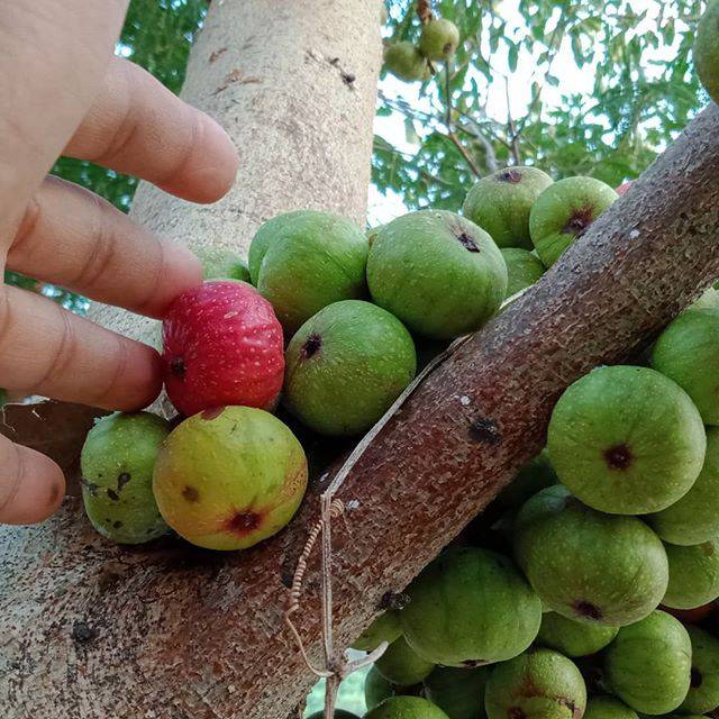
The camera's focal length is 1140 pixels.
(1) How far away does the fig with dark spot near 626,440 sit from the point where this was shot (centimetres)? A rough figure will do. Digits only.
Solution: 27
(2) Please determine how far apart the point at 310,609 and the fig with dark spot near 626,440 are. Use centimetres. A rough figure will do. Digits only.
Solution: 9
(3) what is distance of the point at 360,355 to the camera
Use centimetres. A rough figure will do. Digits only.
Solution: 29
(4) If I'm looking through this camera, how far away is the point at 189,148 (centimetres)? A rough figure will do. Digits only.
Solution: 28
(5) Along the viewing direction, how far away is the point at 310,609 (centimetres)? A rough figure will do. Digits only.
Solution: 28
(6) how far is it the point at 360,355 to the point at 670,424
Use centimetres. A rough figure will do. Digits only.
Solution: 8
